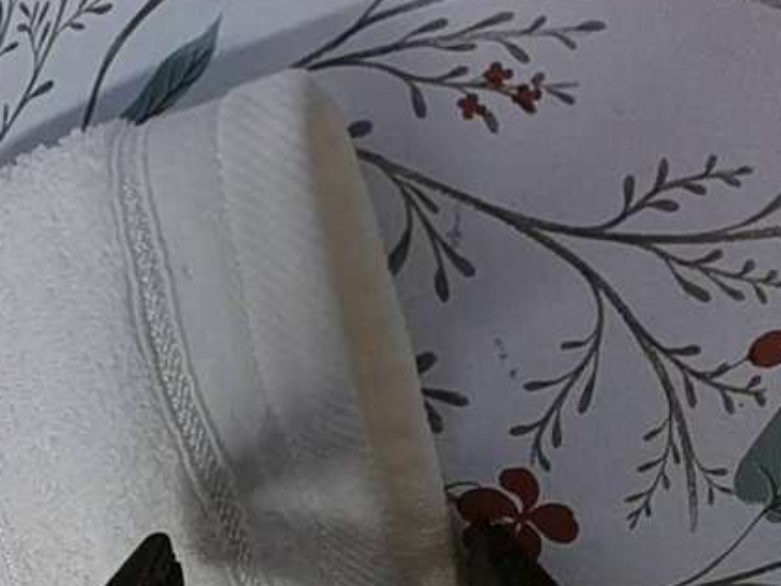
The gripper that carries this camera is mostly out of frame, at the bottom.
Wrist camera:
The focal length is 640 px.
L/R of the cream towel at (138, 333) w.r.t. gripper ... Left
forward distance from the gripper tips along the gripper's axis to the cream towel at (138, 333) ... 0.7 inches
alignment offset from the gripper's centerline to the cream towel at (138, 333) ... Left by 1.2 inches, then up by 1.3 inches
